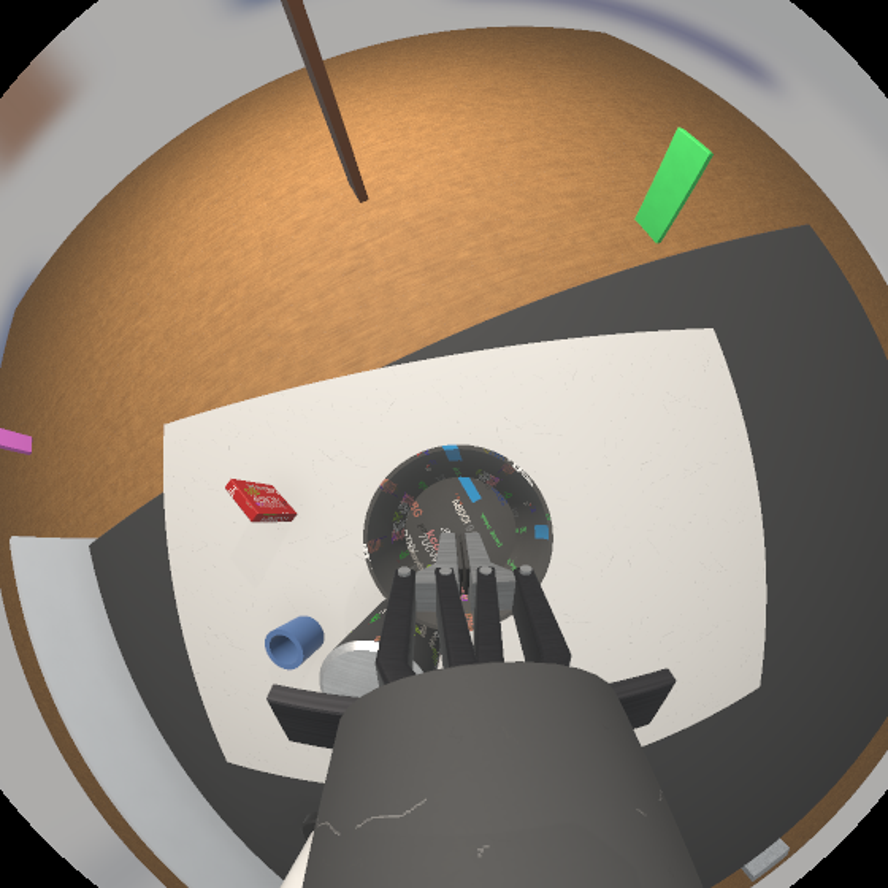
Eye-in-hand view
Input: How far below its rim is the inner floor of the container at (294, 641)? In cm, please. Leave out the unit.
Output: 4.4
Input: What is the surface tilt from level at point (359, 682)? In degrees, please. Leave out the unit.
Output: 0
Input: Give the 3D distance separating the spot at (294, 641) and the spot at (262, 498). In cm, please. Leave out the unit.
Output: 12.2
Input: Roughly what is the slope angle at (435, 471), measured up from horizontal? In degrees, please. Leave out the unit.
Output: 79
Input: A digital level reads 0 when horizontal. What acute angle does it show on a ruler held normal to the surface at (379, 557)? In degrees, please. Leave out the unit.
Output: 5
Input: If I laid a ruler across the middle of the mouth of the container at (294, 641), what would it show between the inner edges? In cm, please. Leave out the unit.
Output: 2.8
